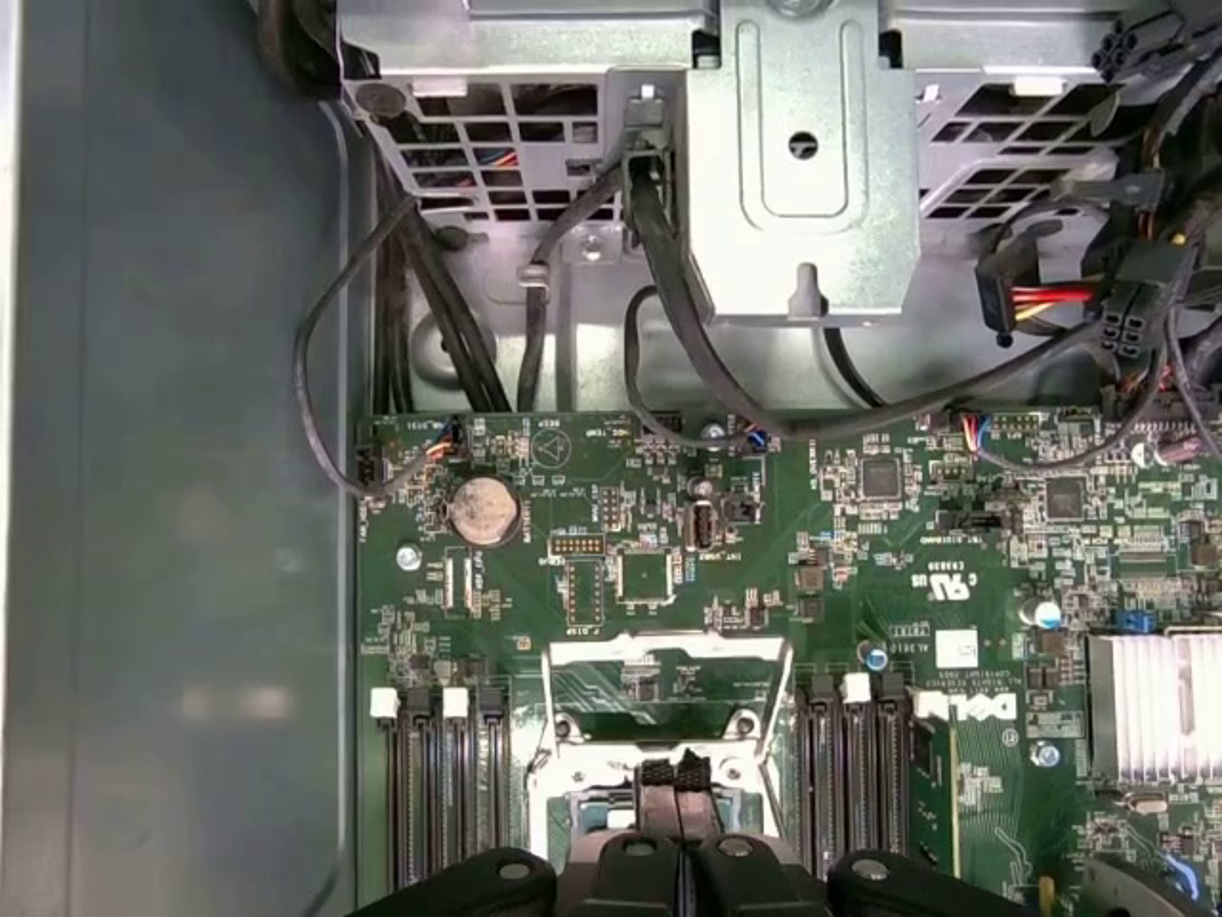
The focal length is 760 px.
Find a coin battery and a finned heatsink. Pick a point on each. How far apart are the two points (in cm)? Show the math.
Coin battery: pixel (480, 511), depth ≈ 22.7 cm
Finned heatsink: pixel (1158, 698), depth ≈ 22.1 cm
Offset in the image plane ≈ 20.8 cm
Depth offset = 22.7 − 22.1 = 0.6 cm
Distance = √(offset in the image plane² + depth offset²) = √(20.8² + 0.6²) = 20.8 cm
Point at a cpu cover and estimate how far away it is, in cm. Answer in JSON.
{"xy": [608, 650], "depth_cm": 23.1}
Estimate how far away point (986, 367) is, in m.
0.252
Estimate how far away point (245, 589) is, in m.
0.168
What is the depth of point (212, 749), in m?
0.151
